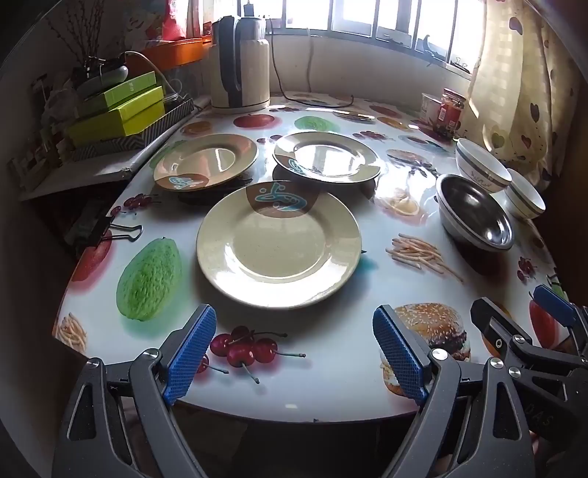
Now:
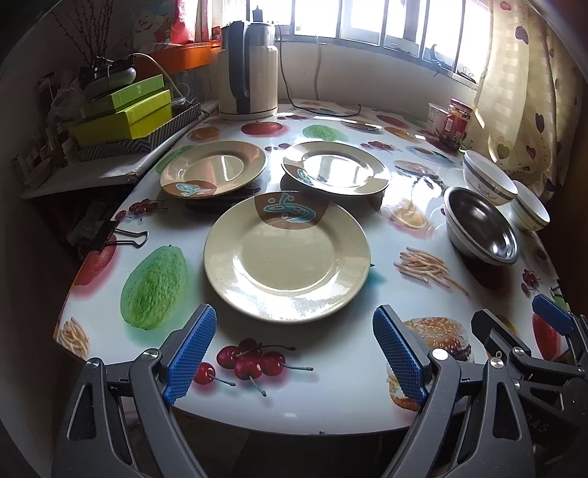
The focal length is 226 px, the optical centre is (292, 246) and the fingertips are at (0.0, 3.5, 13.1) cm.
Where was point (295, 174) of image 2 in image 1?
[286, 164]
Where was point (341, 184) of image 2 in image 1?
[333, 172]
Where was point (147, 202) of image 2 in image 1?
[141, 197]
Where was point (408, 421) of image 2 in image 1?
[403, 408]
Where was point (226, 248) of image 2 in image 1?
[218, 238]
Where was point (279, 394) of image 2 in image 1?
[272, 381]
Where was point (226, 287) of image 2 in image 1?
[218, 276]
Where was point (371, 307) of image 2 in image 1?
[364, 294]
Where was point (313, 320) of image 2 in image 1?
[305, 306]
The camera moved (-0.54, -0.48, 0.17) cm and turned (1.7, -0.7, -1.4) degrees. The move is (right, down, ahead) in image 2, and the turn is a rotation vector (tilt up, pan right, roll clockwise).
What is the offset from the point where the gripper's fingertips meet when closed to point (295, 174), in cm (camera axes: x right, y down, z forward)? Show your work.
Same point in image 1: (286, 164)
Lens distortion: small
With the camera's turn undone = (286, 164) rotated by (-1.7, 0.7, 1.4) degrees = (291, 171)
Shift in x = 291 − 295 = -4 px, too small to triangulate
Estimated depth ≈ 25.7 cm
Right of the camera ≈ 0.4 cm
Down from the camera ≈ -8.5 cm
Offset = (right, down, depth) − fingertips = (0.4, -8.5, 25.7) − (0.0, 3.5, 13.1) = (0.4, -12.0, 12.6) cm
Between the fingers? no
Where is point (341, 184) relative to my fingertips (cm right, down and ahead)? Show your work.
Same point in image 1: (333, 172)
Lens distortion: small
With the camera's turn undone = (333, 172) rotated by (-1.7, 0.7, 1.4) degrees = (337, 180)
Shift in x = 337 − 341 = -4 px, too small to triangulate
Estimated depth ≈ 26.5 cm
Right of the camera ≈ 6.1 cm
Down from the camera ≈ -7.7 cm
Offset = (right, down, depth) − fingertips = (6.1, -7.7, 26.5) − (0.0, 3.5, 13.1) = (6.1, -11.2, 13.4) cm
Between the fingers? no
